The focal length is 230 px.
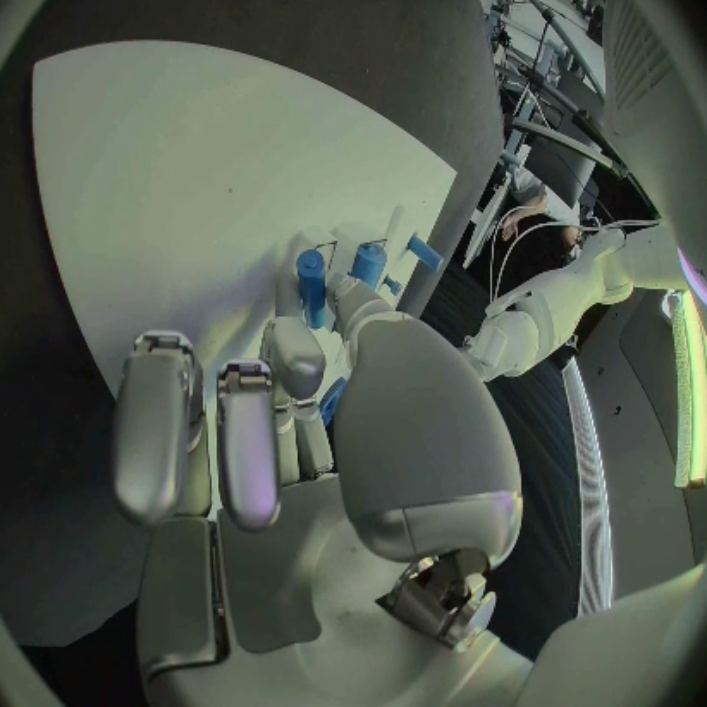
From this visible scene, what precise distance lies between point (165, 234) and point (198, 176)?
0.021 m

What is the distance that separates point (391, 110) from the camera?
0.117 meters

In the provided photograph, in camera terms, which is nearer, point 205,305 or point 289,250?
point 205,305

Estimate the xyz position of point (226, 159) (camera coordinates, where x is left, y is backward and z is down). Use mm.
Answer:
(46, -65, -58)

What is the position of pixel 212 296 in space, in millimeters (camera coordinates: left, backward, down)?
(66, -95, -21)

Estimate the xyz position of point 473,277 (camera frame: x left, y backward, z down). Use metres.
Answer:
(-1.260, -2.188, -0.617)

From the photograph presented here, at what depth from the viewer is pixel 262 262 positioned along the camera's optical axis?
0.109m

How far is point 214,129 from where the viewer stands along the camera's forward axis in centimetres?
5.5

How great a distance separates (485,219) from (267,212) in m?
1.687

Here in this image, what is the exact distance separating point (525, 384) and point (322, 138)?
2282 mm

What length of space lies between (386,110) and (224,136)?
0.346 ft

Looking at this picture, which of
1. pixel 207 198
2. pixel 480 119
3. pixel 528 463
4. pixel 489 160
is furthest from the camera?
pixel 528 463

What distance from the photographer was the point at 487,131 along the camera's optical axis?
30.1 centimetres

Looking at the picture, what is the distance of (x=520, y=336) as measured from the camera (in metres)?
0.311

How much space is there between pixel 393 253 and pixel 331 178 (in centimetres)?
13.6

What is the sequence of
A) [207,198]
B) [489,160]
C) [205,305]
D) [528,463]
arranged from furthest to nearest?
[528,463] > [489,160] > [205,305] > [207,198]

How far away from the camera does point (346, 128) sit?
10.0cm

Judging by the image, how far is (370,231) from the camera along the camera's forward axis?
15.8 cm

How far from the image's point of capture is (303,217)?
0.377ft

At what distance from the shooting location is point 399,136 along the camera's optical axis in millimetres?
139

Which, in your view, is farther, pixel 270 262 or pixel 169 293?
pixel 270 262

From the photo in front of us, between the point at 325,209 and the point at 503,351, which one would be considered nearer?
the point at 325,209

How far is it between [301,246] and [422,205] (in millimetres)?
179
